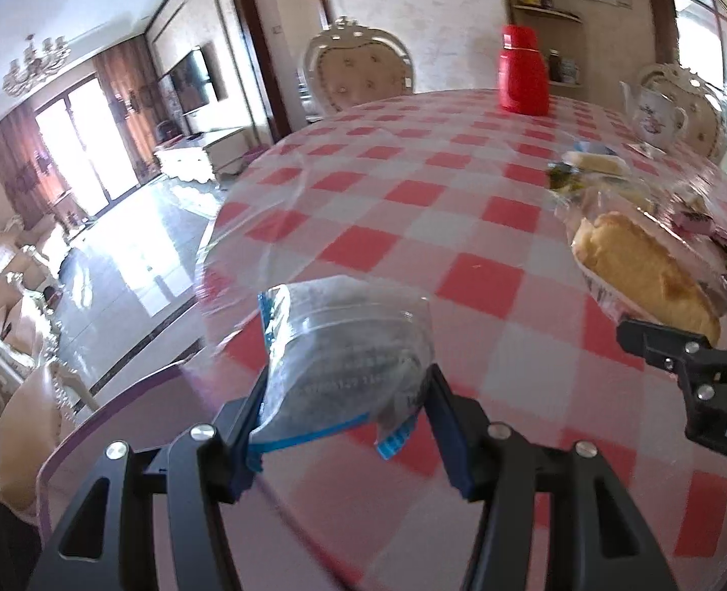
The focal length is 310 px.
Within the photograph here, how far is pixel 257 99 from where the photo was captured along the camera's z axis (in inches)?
86.04

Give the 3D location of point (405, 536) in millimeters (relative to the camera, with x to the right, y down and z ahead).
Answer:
(20, 111, 111)

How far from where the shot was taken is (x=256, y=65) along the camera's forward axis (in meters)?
1.907

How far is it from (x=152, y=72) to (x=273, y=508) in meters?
5.477

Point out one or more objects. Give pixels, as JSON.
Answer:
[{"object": "white teapot", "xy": [657, 111]}]

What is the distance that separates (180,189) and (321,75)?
286.7 centimetres

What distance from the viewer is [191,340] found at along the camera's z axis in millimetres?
1310

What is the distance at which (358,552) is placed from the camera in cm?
10.8

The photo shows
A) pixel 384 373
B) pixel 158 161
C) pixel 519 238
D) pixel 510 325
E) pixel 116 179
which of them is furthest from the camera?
pixel 158 161

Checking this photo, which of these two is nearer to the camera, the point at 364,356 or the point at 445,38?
the point at 364,356

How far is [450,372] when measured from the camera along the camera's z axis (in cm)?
17.2

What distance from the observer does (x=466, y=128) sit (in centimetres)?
50.7

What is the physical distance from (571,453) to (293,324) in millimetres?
95

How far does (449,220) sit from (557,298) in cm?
12.8

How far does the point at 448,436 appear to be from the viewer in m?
0.084

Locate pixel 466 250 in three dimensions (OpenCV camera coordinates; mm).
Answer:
(86, -38, 248)

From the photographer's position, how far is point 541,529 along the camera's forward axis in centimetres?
9.7

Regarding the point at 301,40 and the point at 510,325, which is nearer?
the point at 510,325
